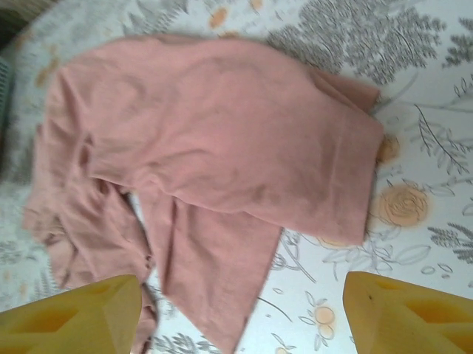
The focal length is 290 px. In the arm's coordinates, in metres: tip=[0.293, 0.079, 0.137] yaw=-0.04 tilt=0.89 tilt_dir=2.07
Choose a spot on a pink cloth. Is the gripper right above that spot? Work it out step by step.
Pink cloth: pixel (237, 141)
Going straight down, the gripper lands at: (337, 273)
Offset right in the image ≈ -0.065 m
Offset up in the image ≈ 0.103 m
Image right, in the arm's axes = (cos(yaw), sin(yaw)) = (cos(-0.04), sin(-0.04)) = (0.999, -0.040)
Image up, in the arm's axes = (-sin(yaw), cos(yaw)) = (0.040, 0.999)
Move = offset right * image right + offset up * image up = -0.065 * (0.999, -0.040) + 0.103 * (0.040, 0.999) = (-0.061, 0.105) m
New position = tip + move = (0.293, 0.079) + (-0.061, 0.105) = (0.232, 0.184) m
Distance to move = sqrt((-0.061)^2 + 0.105^2) = 0.121 m
Lined up (within 0.02 m)? 0.121 >= 0.02, so no
